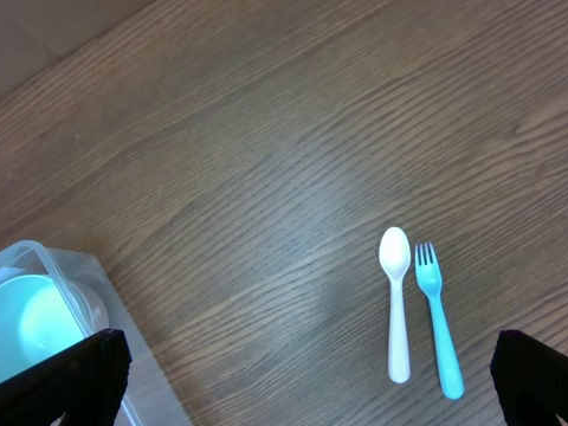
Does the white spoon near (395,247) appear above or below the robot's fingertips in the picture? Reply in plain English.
In the picture, the white spoon near (395,247) is above the robot's fingertips.
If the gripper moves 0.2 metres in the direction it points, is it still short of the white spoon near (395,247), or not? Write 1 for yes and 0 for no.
1
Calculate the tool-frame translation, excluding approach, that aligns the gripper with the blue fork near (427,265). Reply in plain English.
Move the gripper 0.127 metres right and 0.147 metres down.
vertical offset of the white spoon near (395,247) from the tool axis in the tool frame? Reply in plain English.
Shift 0.132 metres down.
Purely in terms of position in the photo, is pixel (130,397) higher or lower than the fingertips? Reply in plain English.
In the photo, pixel (130,397) appears lower than the fingertips.
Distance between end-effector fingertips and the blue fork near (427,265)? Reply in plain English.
About 0.334 metres.
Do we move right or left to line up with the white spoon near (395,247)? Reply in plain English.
Right, I think.
